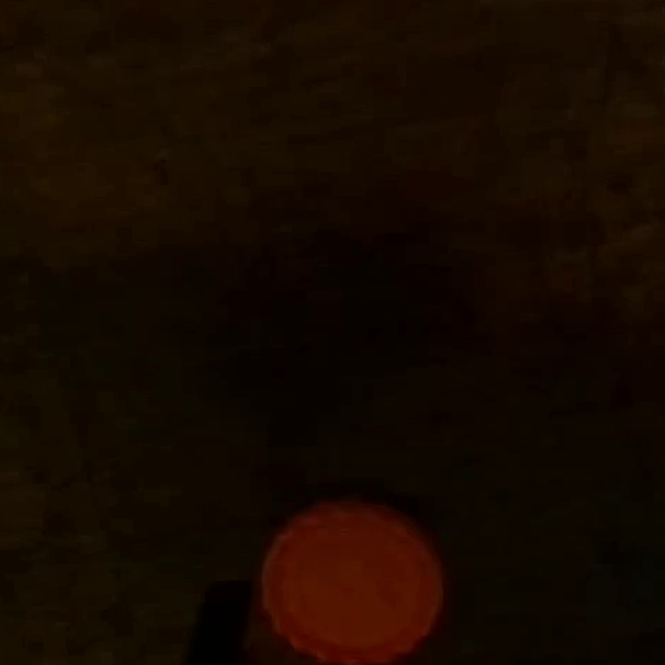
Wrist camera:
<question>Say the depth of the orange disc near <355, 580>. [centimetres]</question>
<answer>Around 17.2 centimetres.</answer>
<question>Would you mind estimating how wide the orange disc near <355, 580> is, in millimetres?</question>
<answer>Around 30 millimetres, I'd say.</answer>
